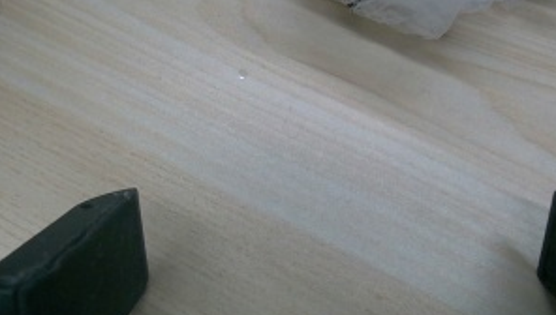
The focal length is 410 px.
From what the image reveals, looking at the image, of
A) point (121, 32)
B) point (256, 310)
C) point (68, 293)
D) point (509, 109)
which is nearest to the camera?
point (68, 293)

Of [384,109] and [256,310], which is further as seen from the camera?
[384,109]

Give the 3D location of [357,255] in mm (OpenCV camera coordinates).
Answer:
(20, 24, 98)

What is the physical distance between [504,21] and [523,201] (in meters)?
0.066

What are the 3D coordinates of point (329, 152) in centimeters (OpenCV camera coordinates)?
(1.4, -0.1, 11.3)

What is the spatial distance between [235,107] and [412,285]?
0.069 m

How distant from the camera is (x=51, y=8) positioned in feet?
0.481

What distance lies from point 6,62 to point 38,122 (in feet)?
0.093

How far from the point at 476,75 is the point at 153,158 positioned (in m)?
0.099

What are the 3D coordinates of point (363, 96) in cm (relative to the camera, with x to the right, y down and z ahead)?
(2.6, -1.8, 12.1)

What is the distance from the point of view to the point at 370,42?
0.132 metres

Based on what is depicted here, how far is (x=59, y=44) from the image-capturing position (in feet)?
0.452

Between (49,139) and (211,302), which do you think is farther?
(49,139)

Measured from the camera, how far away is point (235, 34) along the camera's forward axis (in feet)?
0.446

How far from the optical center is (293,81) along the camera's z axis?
0.125 m

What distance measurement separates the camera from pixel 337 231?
101mm

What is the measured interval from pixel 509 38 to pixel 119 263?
0.132m

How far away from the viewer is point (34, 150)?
0.118 metres

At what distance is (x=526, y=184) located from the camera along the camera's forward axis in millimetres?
105

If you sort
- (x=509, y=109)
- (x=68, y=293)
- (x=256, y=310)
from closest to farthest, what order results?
(x=68, y=293) → (x=256, y=310) → (x=509, y=109)

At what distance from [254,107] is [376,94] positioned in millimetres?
37

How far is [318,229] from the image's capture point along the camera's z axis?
4.02 inches

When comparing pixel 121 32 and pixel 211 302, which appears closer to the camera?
pixel 211 302
